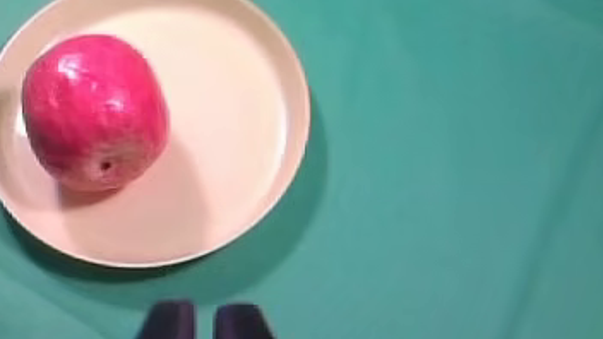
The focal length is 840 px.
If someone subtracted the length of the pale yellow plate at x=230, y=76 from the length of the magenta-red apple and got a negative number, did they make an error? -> no
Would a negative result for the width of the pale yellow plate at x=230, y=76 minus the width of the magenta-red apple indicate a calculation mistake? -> yes
